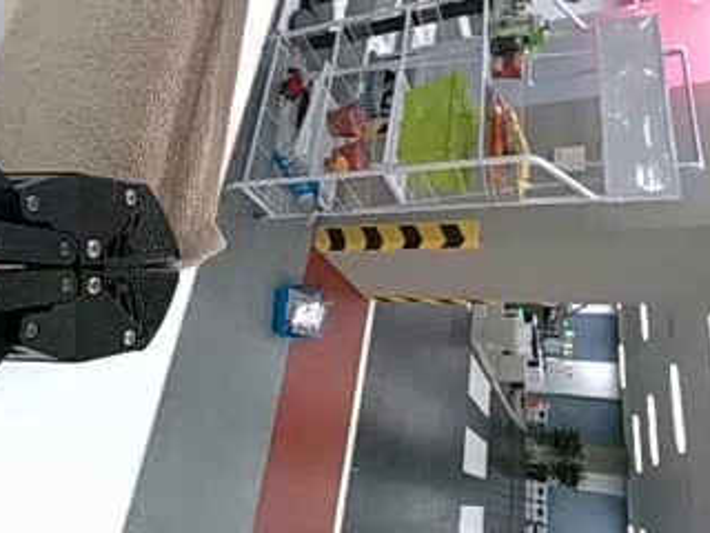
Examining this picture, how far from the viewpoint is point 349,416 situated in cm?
279.5

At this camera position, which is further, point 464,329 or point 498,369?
point 498,369

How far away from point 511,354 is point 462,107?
655.0 cm

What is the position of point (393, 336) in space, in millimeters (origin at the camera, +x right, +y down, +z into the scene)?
(281, 513, 3557)

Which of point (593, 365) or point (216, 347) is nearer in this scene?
point (216, 347)

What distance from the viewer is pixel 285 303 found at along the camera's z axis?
205.0cm

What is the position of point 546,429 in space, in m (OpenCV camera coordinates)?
(4.844, 4.130, 12.313)

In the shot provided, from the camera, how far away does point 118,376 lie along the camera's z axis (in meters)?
0.39

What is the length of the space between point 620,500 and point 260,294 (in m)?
12.76

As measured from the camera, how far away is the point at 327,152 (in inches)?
67.98

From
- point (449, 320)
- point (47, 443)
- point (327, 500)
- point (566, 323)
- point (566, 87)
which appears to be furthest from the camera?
point (566, 323)

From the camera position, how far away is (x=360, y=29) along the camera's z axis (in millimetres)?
1995

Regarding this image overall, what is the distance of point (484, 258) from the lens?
225.9 centimetres

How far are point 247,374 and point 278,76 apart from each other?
1.21m

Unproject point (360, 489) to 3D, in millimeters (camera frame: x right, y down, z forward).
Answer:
(31, 1372, 2961)

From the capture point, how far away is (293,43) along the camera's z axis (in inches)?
85.96

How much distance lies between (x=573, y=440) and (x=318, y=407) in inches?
462.26

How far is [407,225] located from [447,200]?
31.8 cm

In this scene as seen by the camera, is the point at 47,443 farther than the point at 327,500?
No

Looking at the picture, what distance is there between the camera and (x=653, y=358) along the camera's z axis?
28.530ft

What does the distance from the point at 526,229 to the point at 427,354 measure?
8.437 ft

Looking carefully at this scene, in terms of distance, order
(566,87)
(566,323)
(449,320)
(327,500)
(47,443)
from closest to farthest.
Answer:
(47,443), (566,87), (327,500), (449,320), (566,323)

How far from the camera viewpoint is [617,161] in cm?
152.3
